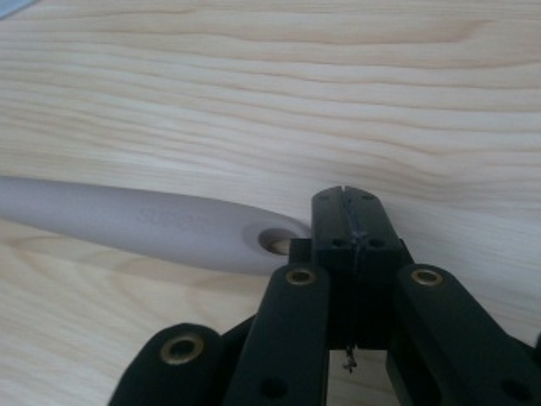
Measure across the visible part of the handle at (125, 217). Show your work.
True span ~ 2.2 cm
Opposite edges: (120, 249), (131, 189)
Span in pixels = sqrt((131 - 120)**2 + (249 - 189)**2) = 61 px
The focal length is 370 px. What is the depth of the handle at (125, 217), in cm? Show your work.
Distance = focal length * true span / span in pixels = 370 * 2.2 / 61 = 13.3 cm
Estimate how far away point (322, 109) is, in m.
0.141
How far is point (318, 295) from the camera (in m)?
0.068
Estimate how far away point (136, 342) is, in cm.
11.1
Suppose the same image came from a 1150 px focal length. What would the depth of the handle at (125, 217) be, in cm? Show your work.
Distance = focal length * true span / span in pixels = 1150 * 2.2 / 61 = 41.5 cm
